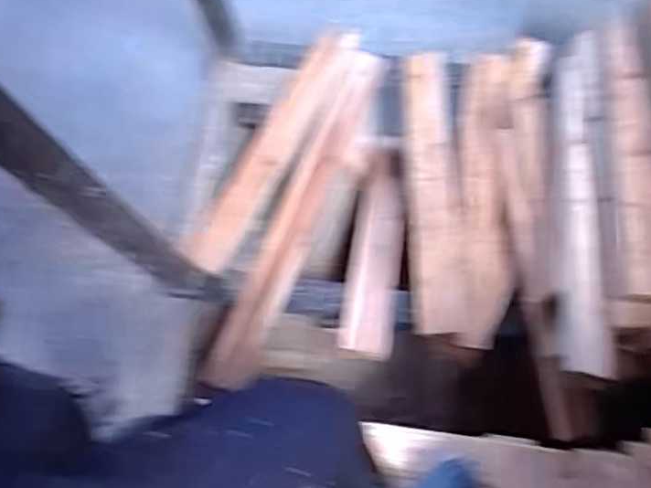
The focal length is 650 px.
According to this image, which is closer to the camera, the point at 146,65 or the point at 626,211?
the point at 626,211

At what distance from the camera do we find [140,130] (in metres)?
1.305

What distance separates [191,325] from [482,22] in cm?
83.4

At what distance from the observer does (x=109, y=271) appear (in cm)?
124.7

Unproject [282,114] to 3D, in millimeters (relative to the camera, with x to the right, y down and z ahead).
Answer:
(-73, -226, 1129)

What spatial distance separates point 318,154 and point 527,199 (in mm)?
355

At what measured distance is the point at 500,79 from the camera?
3.566 feet

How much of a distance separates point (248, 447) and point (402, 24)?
1174mm

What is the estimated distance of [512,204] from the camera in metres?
1.002

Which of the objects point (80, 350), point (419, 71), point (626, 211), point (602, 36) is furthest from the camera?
point (80, 350)

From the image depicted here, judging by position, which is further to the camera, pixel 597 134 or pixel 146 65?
pixel 146 65

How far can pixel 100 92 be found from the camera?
134.1 centimetres

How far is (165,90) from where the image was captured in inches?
51.74

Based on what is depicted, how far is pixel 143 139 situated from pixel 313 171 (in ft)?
1.329

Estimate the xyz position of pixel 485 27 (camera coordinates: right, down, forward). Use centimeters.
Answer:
(33.0, -44.9, 130.4)

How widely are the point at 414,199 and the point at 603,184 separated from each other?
284 mm

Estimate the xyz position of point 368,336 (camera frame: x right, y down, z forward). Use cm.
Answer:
(6.9, 14.8, 104.2)

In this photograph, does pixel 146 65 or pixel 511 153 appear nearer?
pixel 511 153

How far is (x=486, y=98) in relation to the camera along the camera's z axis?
1.075 m

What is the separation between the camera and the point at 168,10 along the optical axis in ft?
4.253

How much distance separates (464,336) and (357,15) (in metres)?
0.767

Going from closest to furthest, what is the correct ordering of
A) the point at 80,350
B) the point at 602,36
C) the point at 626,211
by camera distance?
the point at 626,211, the point at 602,36, the point at 80,350

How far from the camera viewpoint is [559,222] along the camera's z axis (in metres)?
0.917
